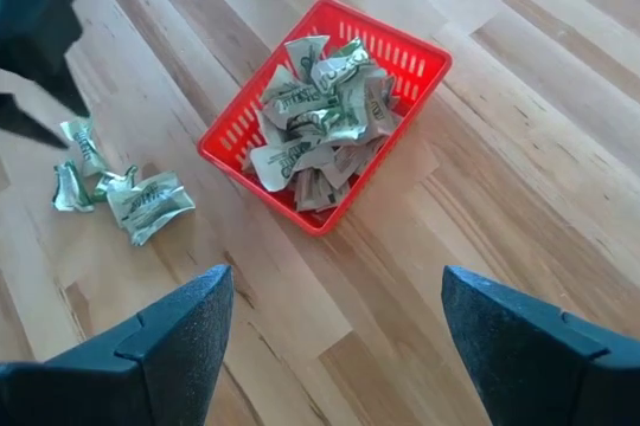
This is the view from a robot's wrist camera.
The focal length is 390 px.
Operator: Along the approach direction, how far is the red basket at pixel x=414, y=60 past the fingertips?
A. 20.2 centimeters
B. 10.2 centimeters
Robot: A. 20.2 centimeters
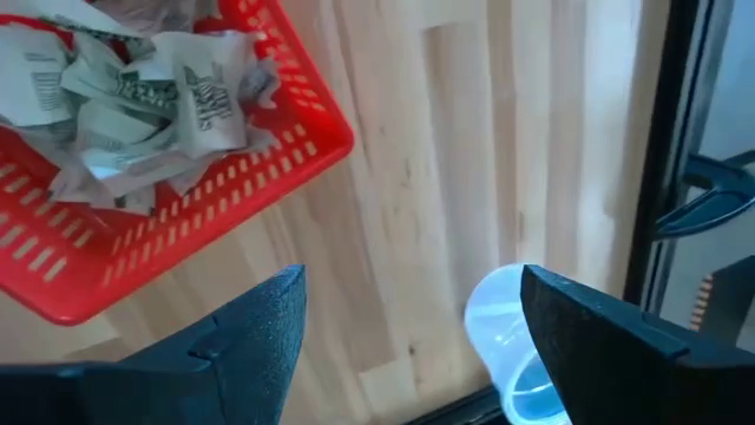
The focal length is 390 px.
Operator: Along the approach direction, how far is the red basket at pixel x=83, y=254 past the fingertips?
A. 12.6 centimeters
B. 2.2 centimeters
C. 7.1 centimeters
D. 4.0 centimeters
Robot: C. 7.1 centimeters
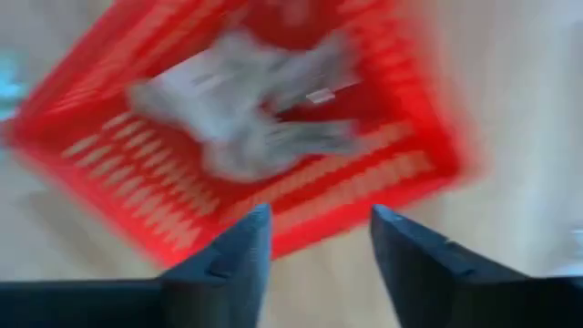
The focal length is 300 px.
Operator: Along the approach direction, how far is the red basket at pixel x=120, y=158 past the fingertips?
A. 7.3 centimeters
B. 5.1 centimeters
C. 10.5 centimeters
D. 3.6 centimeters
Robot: B. 5.1 centimeters
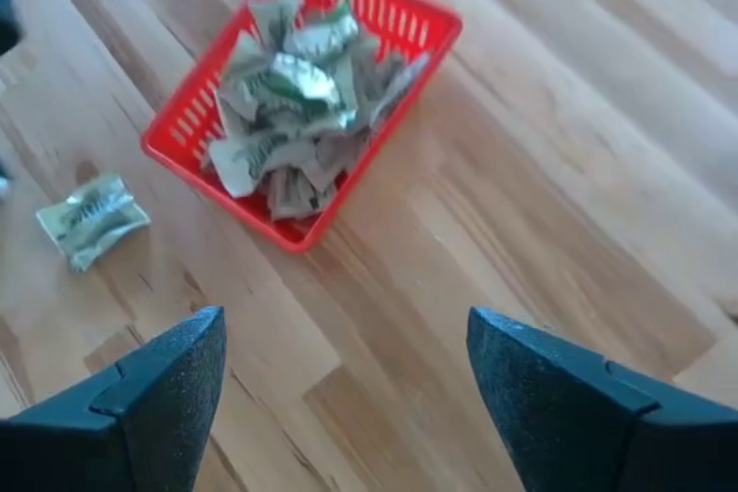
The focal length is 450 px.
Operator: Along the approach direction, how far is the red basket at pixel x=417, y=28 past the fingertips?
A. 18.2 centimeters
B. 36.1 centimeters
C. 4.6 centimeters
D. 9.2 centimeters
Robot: A. 18.2 centimeters
